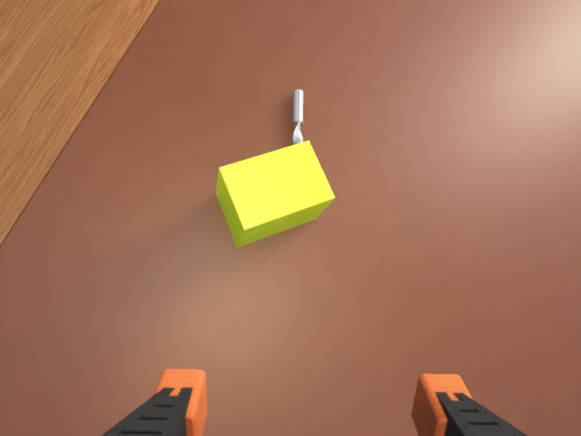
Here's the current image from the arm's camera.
What's the camera depth reading for the block @ 272,193? A rough figure will do. Tell me briefly. Answer: Looks like 29 cm.
What's the camera depth reading for the surface at 477,282? A rough figure will do. Tell me briefly. Answer: Looks like 36 cm.
What's the camera depth reading for the surface at 6,318? A rough figure will do. Tell me briefly. Answer: Looks like 28 cm.
What's the camera depth reading for the surface at 182,322? A rough figure will do. Tell me briefly. Answer: Looks like 30 cm.
What's the camera depth reading for the surface at 252,103? A rough figure will do. Tell me briefly. Answer: Looks like 36 cm.
